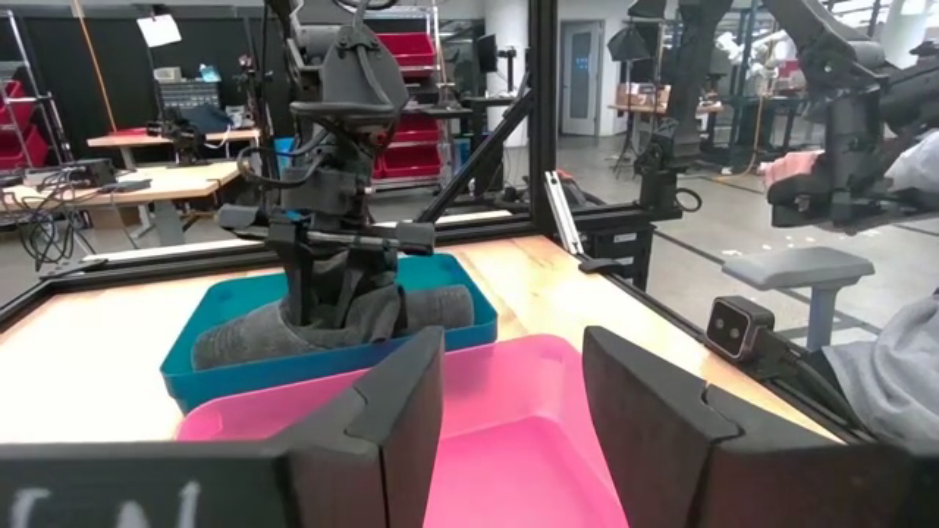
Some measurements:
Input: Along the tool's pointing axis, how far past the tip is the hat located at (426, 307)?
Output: Approx. 307 millimeters.
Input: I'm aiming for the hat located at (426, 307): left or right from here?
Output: Left.
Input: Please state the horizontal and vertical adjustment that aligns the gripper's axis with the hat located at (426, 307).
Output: Left 55 millimeters and down 129 millimeters.
